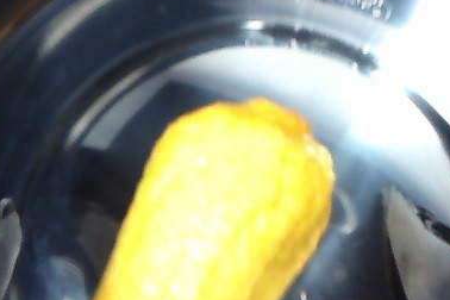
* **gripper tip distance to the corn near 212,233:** 30 mm.
